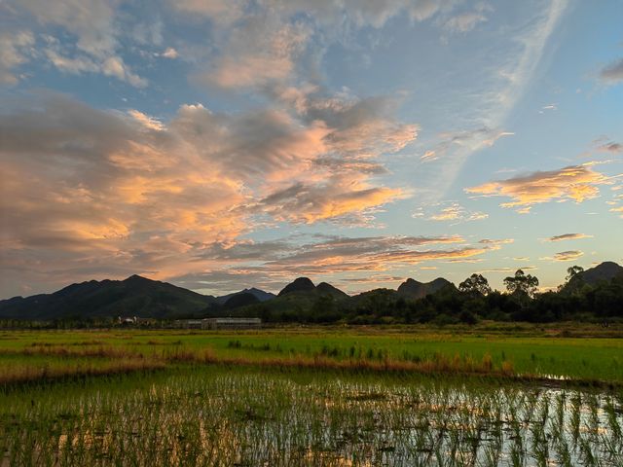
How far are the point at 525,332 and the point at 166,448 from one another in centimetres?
5989

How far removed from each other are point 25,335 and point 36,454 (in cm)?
6241

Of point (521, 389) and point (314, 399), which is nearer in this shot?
point (314, 399)

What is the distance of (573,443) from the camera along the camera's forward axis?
31.9ft

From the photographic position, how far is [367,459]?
845 centimetres

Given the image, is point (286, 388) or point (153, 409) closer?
point (153, 409)

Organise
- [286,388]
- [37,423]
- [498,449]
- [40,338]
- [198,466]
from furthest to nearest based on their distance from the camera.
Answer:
1. [40,338]
2. [286,388]
3. [37,423]
4. [498,449]
5. [198,466]

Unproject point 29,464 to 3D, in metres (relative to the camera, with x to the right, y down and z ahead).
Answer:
(-4.86, 3.99, 7.75)

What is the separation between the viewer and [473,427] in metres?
10.5

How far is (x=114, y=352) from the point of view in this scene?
2833 centimetres

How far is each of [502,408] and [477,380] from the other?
552 centimetres

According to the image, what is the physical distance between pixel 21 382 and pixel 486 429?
1774 cm

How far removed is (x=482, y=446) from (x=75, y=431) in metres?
8.91

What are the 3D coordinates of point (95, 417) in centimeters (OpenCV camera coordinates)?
(-556, 476, 1157)

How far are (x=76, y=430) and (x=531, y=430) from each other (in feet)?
34.3

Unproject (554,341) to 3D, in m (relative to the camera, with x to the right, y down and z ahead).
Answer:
(21.97, 9.73, 40.59)

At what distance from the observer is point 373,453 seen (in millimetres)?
8797

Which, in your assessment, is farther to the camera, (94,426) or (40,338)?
(40,338)

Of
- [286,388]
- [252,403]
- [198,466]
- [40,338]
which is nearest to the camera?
[198,466]

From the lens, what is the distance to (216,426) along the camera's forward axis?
10484mm

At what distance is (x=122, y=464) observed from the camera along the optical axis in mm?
7676

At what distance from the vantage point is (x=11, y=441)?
30.8 feet

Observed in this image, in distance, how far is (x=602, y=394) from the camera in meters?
16.0
